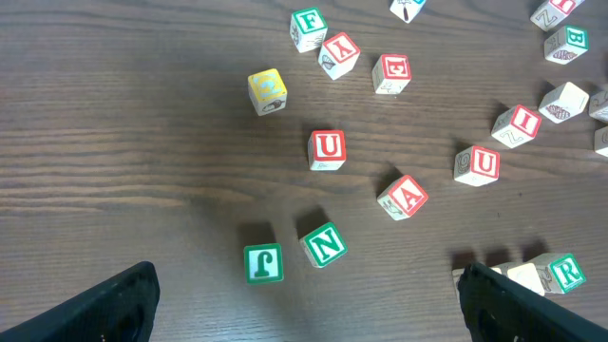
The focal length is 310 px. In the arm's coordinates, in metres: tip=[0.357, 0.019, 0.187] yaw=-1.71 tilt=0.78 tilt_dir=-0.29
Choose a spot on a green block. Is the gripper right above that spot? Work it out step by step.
Green block: at (262, 255)
Going straight down, the gripper lands at: (274, 275)
Error right in the image ≈ -0.010 m
Error up in the image ≈ 0.016 m
Image right, in the arm's axes = (cos(yaw), sin(yaw)) = (cos(-1.71), sin(-1.71)) = (-0.139, -0.990)
Image up, in the arm's axes = (-sin(yaw), cos(yaw)) = (0.990, -0.139)
Move = error right × image right + error up × image up = -0.010 × (-0.139, -0.990) + 0.016 × (0.990, -0.139) = (0.017, 0.008) m
New position = tip + move = (0.357, 0.019) + (0.017, 0.008) = (0.374, 0.027) m
Distance to move = √(0.017² + 0.008²) = 0.019 m
Lined up (within 0.02 m)? 0.019 < 0.02, so yes
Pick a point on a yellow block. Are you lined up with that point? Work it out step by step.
Yellow block: at (267, 85)
Going straight down, the gripper lands at: (274, 275)
Error right in the image ≈ -0.014 m
Error up in the image ≈ 0.173 m
Image right, in the arm's axes = (cos(yaw), sin(yaw)) = (cos(-1.71), sin(-1.71)) = (-0.139, -0.990)
Image up, in the arm's axes = (-sin(yaw), cos(yaw)) = (0.990, -0.139)
Move = error right × image right + error up × image up = -0.014 × (-0.139, -0.990) + 0.173 × (0.990, -0.139) = (0.173, -0.010) m
New position = tip + move = (0.357, 0.019) + (0.173, -0.010) = (0.530, 0.009) m
Distance to move = √(0.173² + (-0.010)²) = 0.173 m
Lined up (within 0.02 m)? 0.173 ≥ 0.02, so no
